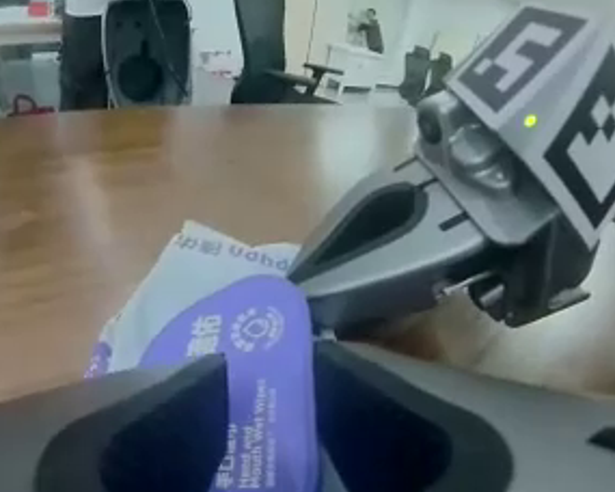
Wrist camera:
### does the spot at [365, 298] exceed 14in in distance from the camera
Answer yes or no.
no

### does the pack located at [190, 268] exceed 3in in distance from the camera
Answer yes or no.
yes

### does the spot at [434, 128] exceed 10in in distance from the camera
Answer yes or no.
no

### does the spot at [260, 219] exceed 7in in distance from the camera
Answer yes or no.
yes

